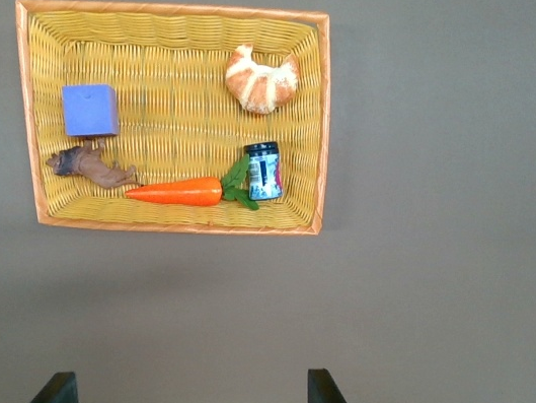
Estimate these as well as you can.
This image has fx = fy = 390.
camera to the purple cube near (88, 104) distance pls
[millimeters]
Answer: 507 mm.
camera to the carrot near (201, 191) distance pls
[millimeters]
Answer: 559 mm.
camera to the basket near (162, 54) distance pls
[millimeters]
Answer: 553 mm.
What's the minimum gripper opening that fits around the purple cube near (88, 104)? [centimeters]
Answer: 6.6 cm.
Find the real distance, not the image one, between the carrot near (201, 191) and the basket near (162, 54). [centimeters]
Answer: 20.1 cm.
